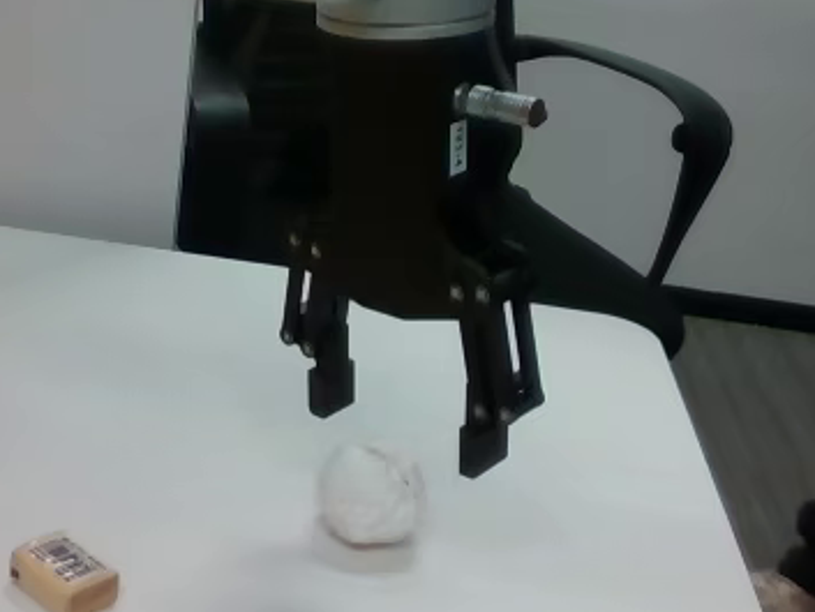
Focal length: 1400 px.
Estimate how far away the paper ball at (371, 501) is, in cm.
51.5
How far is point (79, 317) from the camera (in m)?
0.69
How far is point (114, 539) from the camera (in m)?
0.51
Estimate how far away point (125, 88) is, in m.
0.81
